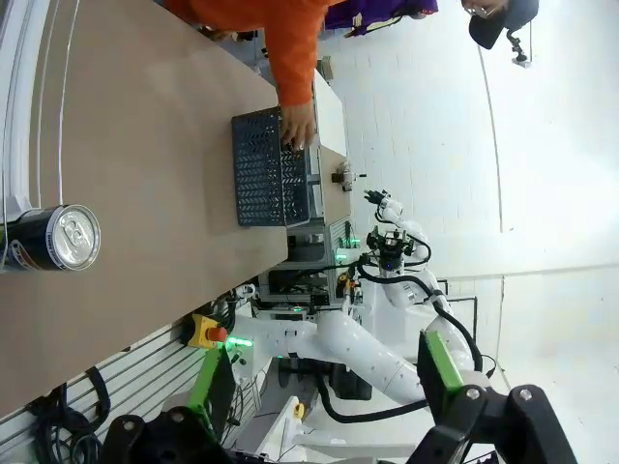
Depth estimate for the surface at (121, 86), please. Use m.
0.447

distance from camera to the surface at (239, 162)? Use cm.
82.5

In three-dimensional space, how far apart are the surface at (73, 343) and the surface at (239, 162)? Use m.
0.581

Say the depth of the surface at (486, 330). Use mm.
4083

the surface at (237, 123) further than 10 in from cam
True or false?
true

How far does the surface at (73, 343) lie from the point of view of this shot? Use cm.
36.9

